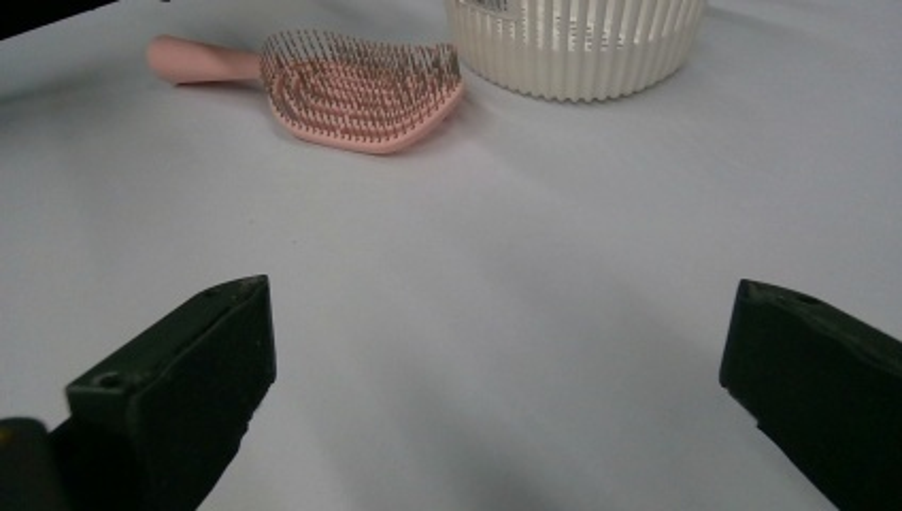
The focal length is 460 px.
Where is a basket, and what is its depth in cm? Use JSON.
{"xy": [577, 50], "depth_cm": 22.5}
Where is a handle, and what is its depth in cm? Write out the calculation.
Location: (186, 60)
Opposite edges: (203, 43), (203, 81)
Size in pixels = 81 - 43 = 38 px
True size ~ 2.4 cm
Distance from the camera = focal length * true size / size in pixels = 460 * 2.4 / 38 = 29.1 cm
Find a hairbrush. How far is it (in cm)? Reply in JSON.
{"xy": [362, 92], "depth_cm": 25.9}
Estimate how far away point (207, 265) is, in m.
0.210
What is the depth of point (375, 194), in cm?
22.6
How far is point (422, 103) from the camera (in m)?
0.240
